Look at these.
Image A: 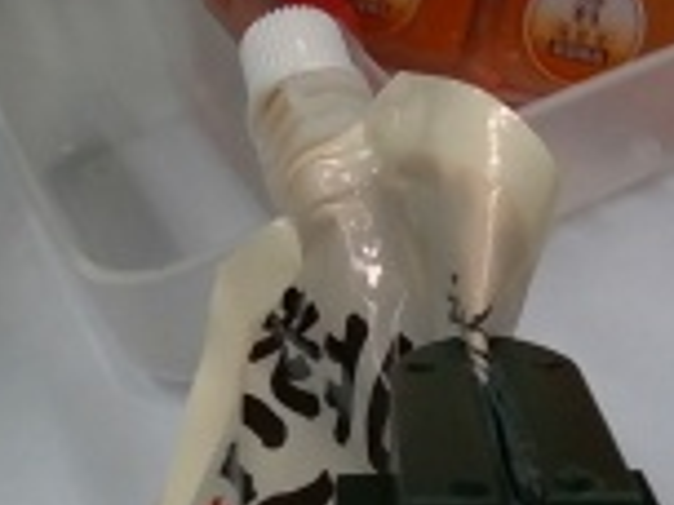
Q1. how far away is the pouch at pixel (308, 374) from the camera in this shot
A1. 13.7 centimeters

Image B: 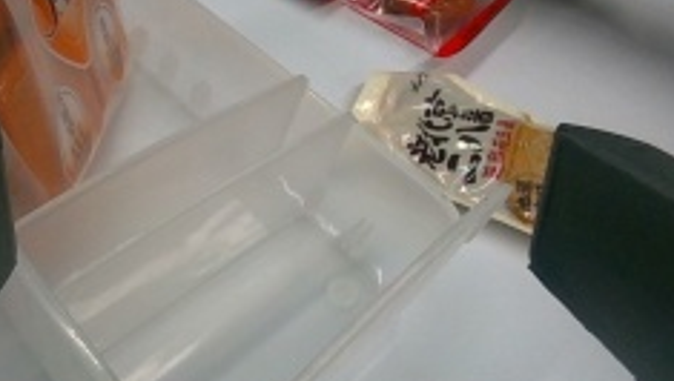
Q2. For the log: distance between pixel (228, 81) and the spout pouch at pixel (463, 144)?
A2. 12.1 centimeters

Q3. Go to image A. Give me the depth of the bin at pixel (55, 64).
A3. 32.1 centimeters

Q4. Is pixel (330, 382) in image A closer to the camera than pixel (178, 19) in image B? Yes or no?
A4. yes

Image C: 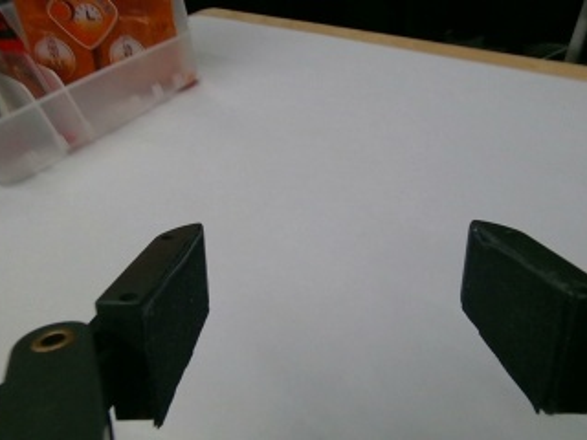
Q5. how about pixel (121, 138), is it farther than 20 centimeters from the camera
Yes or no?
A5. yes

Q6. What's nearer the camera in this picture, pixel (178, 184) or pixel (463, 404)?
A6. pixel (463, 404)

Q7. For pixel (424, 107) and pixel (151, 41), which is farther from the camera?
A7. pixel (151, 41)

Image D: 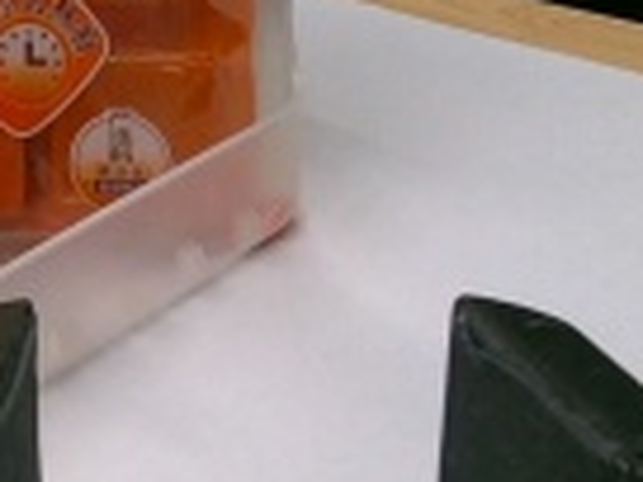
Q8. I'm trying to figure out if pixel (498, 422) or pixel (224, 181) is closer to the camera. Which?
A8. pixel (498, 422)

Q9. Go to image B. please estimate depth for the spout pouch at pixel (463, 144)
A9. 31.9 centimeters

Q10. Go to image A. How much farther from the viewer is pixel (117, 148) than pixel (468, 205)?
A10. 22.3 centimeters

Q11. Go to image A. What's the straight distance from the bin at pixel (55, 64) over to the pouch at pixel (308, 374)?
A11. 21.7 centimeters

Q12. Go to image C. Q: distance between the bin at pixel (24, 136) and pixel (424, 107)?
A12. 31.5 centimeters

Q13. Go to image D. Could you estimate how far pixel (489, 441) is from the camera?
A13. 9.4 centimeters

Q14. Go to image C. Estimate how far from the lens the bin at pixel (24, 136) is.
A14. 30.8 centimeters

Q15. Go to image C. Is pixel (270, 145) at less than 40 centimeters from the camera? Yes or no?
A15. yes

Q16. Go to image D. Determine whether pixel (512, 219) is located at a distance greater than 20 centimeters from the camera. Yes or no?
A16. yes

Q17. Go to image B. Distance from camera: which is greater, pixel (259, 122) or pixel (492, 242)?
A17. pixel (492, 242)

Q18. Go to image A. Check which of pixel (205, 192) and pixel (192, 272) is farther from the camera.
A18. pixel (205, 192)

